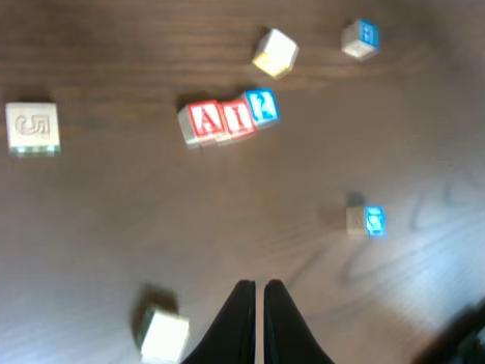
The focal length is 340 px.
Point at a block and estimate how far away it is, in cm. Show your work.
Location: (32, 126)
Edges: (32, 103), (34, 155)
Apparent size = √((34 - 32)² + (155 - 103)²) = 52 px
Actual size ≈ 3.6 cm
Depth = focal length · actual size / apparent size = 340 · 3.6 / 52 = 23.5 cm
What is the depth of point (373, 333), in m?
0.406
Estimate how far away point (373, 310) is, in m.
0.410
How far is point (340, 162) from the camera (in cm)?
40.9
